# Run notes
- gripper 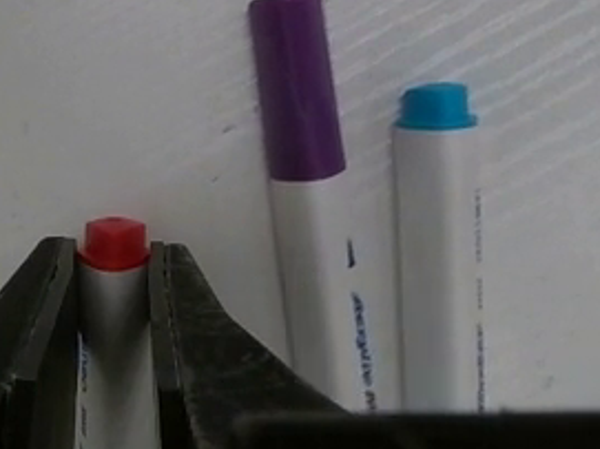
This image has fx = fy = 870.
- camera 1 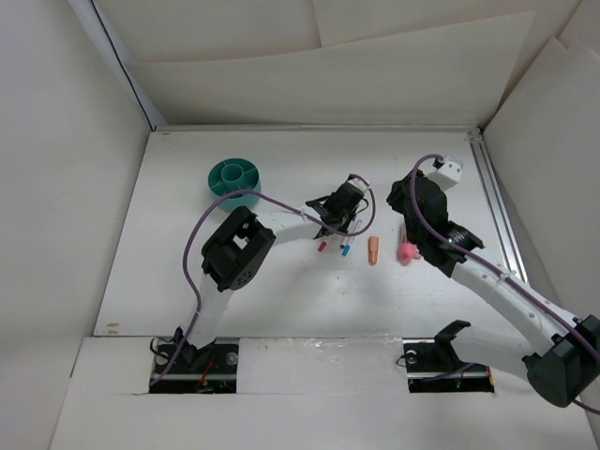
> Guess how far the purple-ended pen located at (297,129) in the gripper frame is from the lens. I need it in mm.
~142 millimeters
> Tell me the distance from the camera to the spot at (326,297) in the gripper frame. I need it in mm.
~151 millimeters
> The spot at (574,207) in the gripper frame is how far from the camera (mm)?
~155 millimeters
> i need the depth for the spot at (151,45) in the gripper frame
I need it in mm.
~143 millimeters
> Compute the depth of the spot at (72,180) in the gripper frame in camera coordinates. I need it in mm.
~147 millimeters
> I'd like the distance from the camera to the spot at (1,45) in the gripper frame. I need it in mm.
~141 millimeters
